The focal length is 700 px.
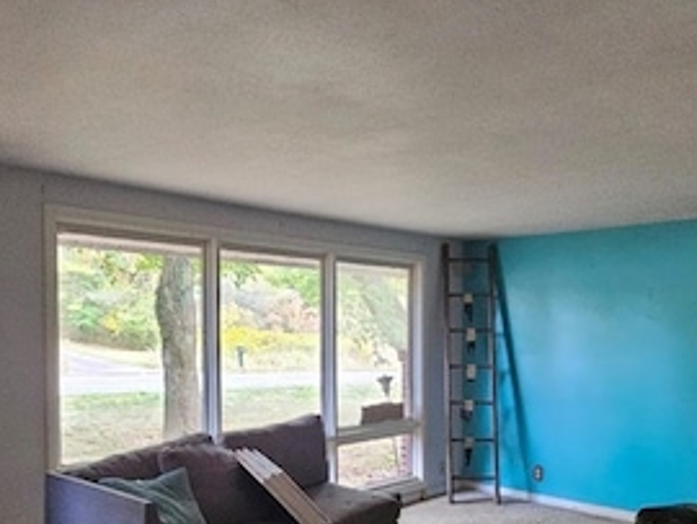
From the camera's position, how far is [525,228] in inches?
223

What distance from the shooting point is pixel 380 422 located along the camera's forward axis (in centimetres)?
561

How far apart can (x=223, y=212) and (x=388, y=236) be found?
5.55 feet

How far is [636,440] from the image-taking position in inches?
206

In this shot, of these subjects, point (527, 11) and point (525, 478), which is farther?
point (525, 478)

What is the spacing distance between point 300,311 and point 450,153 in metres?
2.11

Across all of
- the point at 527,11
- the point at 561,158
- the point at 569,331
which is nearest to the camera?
the point at 527,11

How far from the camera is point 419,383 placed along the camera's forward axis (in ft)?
19.3

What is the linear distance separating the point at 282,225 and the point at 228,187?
90cm

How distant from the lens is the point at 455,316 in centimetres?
621

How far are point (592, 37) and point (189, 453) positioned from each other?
270 cm

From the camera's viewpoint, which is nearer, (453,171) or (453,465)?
(453,171)

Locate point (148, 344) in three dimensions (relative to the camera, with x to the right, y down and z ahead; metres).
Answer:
(-1.19, 0.51, 4.03)

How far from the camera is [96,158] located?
131 inches

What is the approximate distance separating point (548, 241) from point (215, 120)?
3.82 m

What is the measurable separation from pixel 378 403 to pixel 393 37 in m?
4.00

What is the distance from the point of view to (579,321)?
563 centimetres

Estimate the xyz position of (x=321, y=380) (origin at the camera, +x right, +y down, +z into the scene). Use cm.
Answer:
(-22, 93, 520)

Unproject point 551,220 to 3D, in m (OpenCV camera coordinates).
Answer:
(1.46, -0.25, 5.27)

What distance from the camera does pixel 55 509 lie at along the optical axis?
3.16m

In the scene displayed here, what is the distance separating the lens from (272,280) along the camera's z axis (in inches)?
192

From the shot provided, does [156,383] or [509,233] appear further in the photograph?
[509,233]

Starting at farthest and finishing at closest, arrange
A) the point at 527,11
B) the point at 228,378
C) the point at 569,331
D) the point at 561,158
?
the point at 569,331, the point at 228,378, the point at 561,158, the point at 527,11
